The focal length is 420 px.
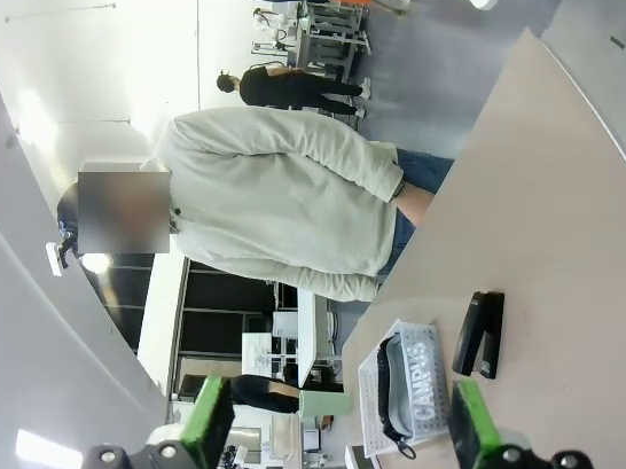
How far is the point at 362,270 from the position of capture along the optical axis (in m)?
1.077

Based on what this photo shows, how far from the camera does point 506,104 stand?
519mm

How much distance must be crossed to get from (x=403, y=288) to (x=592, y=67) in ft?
3.917

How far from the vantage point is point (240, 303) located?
17.332ft

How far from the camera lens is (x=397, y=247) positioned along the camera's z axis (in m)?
1.050

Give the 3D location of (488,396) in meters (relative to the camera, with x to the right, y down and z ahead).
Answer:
(0.245, 0.221, 0.507)

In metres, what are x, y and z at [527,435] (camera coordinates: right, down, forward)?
(0.260, 0.238, 0.409)

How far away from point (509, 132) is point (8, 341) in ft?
8.414

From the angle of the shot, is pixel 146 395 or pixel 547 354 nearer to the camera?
pixel 547 354

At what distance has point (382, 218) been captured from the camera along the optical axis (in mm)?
1014

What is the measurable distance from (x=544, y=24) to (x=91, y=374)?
378.0 cm

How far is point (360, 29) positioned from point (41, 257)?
397.0 cm

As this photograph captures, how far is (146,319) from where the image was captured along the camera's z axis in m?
5.071

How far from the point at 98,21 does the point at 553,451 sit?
4.898 meters

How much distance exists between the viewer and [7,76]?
12.290 ft

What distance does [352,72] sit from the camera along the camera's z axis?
4.847 meters

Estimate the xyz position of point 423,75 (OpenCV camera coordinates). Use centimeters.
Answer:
(82.1, -119.9, 286.7)

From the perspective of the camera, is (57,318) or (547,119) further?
(57,318)

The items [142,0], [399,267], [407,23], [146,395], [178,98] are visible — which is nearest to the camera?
[399,267]

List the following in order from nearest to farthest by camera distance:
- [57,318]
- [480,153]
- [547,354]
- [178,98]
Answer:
[547,354] < [480,153] < [57,318] < [178,98]

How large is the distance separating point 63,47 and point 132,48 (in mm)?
840

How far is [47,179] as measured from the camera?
4712 mm

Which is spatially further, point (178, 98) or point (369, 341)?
point (178, 98)
